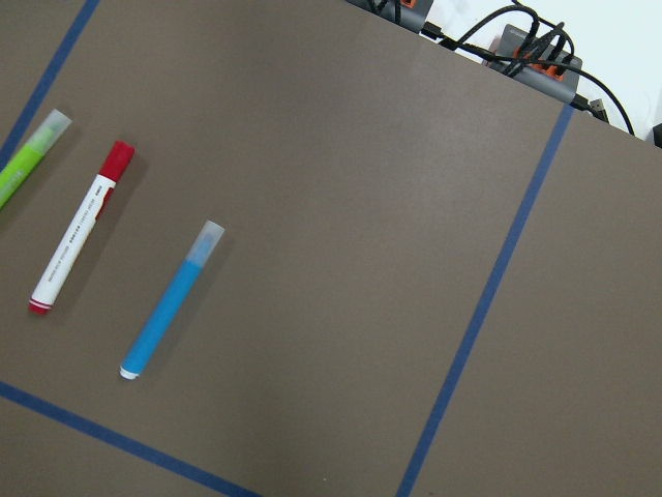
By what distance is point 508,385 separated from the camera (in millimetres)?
385

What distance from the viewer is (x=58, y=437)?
0.356m

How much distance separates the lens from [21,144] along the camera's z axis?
377mm

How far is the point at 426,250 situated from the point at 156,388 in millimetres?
238

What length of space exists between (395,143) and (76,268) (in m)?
0.274

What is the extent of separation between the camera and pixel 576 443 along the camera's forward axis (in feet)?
1.261

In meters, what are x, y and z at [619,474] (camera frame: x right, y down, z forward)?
(0.233, 0.184, 0.384)

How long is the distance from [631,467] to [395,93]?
1.191 feet

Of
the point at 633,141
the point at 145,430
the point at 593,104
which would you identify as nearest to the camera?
the point at 145,430

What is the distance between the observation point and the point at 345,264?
1.267ft

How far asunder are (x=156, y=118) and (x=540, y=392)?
0.383 meters

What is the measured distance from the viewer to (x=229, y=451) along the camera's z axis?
0.364 metres

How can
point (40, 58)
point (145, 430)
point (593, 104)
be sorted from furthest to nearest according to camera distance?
point (593, 104)
point (40, 58)
point (145, 430)

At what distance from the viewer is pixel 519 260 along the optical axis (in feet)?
1.304

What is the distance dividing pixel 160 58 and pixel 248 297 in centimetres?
21.0

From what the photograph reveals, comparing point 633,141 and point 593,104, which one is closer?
point 633,141

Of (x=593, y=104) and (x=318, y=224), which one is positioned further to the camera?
(x=593, y=104)

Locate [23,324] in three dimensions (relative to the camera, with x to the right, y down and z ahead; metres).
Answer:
(-0.235, 0.059, 0.363)

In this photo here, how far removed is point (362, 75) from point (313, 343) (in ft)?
0.744

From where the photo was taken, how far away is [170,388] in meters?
0.365

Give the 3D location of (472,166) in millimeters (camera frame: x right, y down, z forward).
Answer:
(119, -68, 403)

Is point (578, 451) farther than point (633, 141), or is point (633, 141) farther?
point (633, 141)

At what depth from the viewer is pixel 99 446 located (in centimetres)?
35.7
